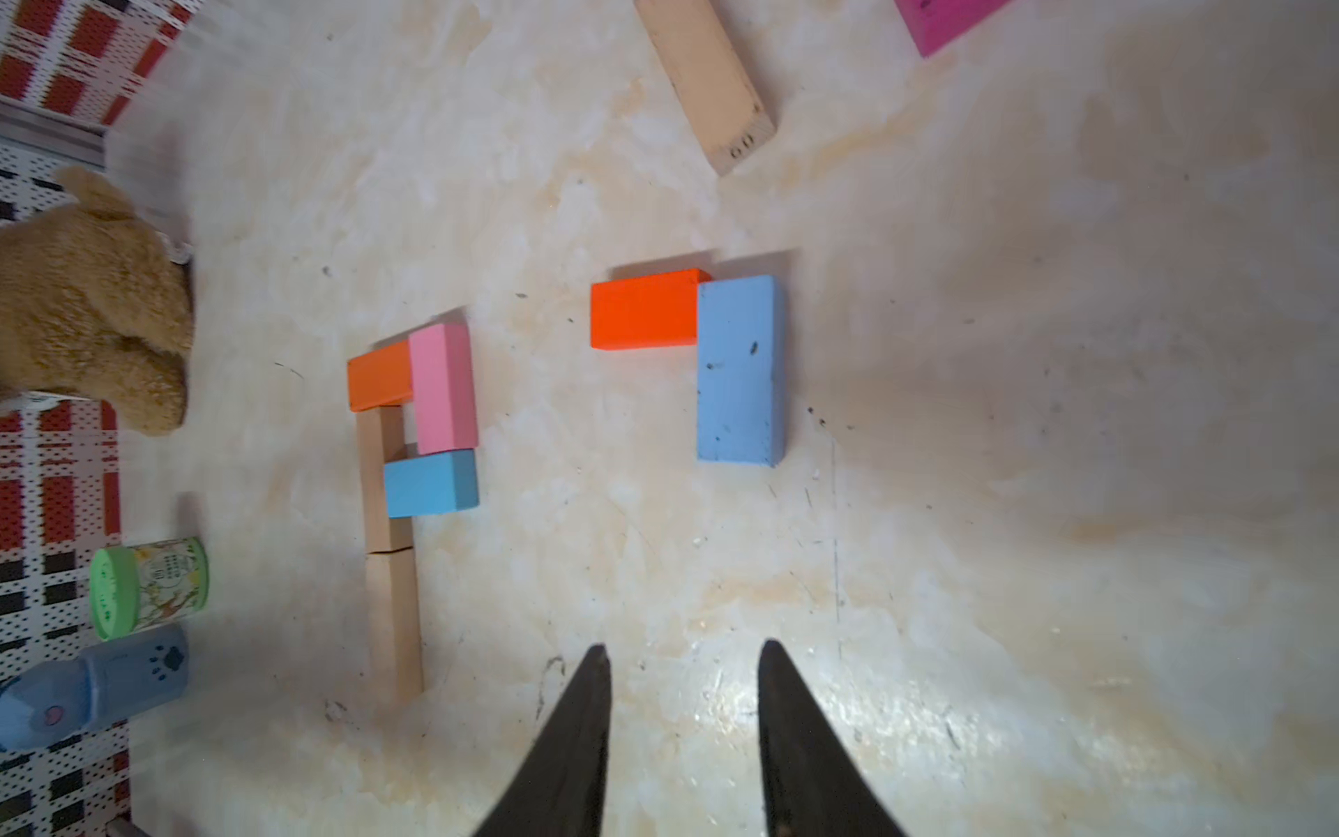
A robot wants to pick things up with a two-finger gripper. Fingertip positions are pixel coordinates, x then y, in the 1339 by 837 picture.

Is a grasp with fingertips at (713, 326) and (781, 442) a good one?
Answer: No

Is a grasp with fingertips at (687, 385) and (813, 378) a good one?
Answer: Yes

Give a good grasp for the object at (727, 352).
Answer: [[679, 402], [707, 242]]

